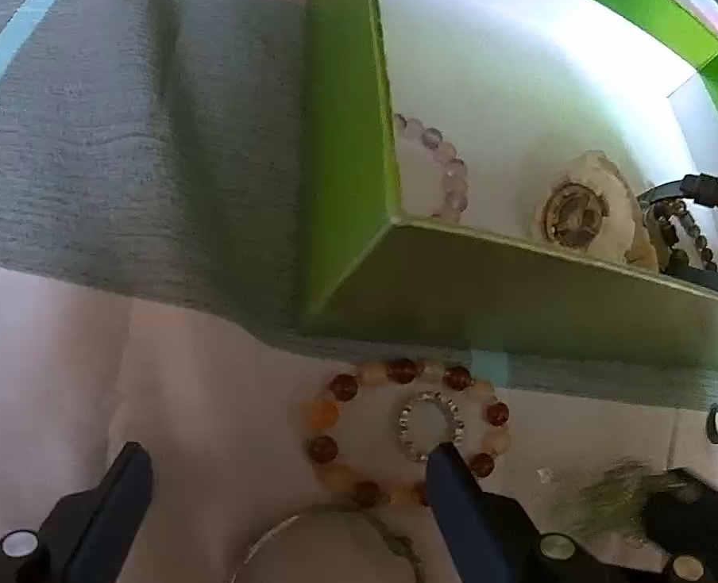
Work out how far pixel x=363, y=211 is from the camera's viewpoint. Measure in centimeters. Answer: It's 9.1 centimeters away.
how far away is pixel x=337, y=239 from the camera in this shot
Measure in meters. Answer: Roughly 0.108 meters from the viewpoint.
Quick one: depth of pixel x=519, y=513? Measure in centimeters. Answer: Looks like 8.7 centimeters.
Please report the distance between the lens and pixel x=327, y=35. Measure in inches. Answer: Its depth is about 5.5 inches.
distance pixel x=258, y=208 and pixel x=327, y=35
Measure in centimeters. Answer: Roughly 6.1 centimeters in a straight line.
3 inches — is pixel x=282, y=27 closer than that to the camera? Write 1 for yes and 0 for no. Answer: 0
